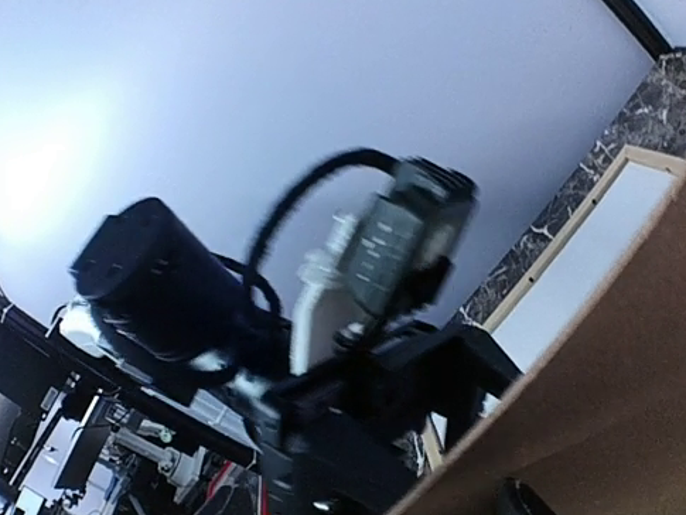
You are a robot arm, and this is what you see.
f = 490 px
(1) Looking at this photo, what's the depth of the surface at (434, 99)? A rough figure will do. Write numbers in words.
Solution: Sixty-five centimetres.
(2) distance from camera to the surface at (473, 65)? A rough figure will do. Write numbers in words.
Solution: Sixty-four centimetres.
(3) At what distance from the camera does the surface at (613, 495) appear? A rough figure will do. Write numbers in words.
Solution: Eleven centimetres.
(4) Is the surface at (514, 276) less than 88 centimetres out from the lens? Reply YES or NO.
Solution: YES.
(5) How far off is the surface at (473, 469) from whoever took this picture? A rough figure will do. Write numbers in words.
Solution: Nine centimetres.
